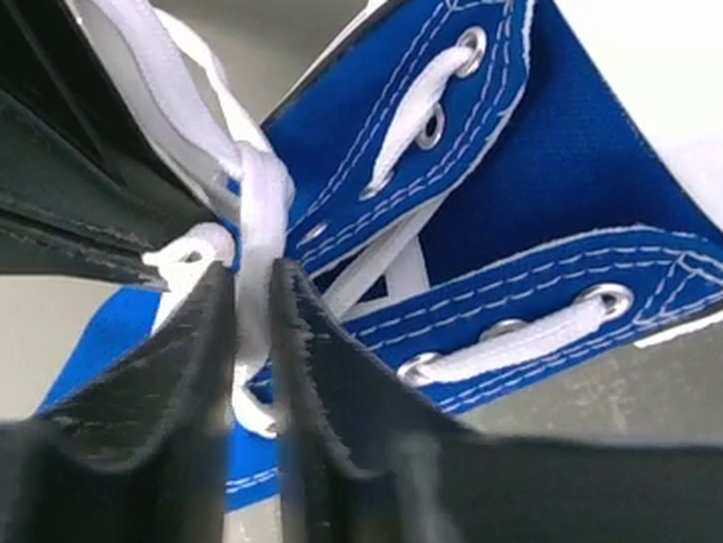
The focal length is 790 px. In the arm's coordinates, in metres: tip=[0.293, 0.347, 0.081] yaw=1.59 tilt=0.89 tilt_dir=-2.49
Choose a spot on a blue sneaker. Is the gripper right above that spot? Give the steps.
Blue sneaker: at (613, 119)
Spot straight below the gripper: (313, 251)
Gap right in the image: about 0.057 m
Gap up in the image: about 0.033 m
Image right, in the arm's axes = (cos(yaw), sin(yaw)) = (cos(1.59), sin(1.59)) = (-0.019, 1.000)
Image up, in the arm's axes = (-sin(yaw), cos(yaw)) = (-1.000, -0.019)
Move = gap right * image right + gap up * image up = 0.057 * (-0.019, 1.000) + 0.033 * (-1.000, -0.019) = (-0.034, 0.056) m
Goal = tip + move = (0.293, 0.347) + (-0.034, 0.056) = (0.259, 0.403) m
Distance to move = sqrt((-0.034)^2 + 0.056^2) = 0.066 m
Lined up (within 0.02 m)? 0.066 >= 0.02, so no
